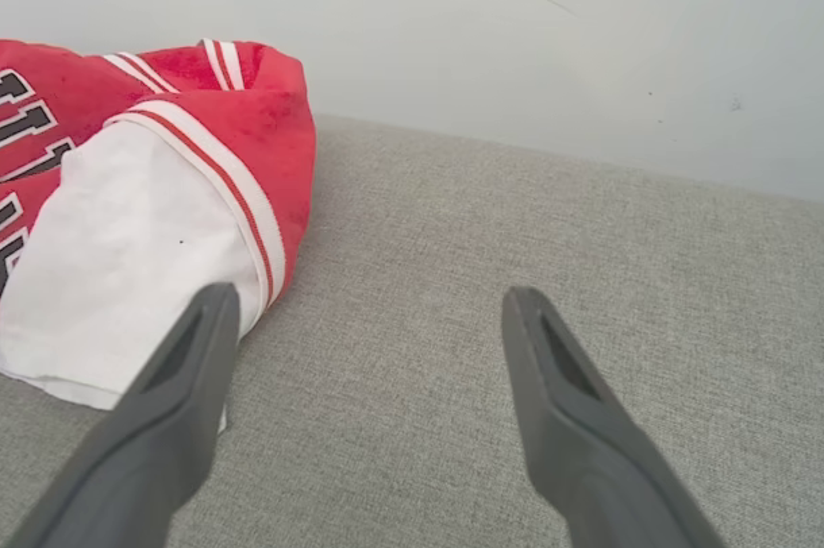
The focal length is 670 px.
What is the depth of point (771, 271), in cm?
30.8
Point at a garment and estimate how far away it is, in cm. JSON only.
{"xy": [126, 153], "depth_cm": 27.0}
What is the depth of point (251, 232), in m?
0.27
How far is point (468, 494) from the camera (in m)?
0.23
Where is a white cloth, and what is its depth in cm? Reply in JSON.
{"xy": [138, 238], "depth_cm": 26.1}
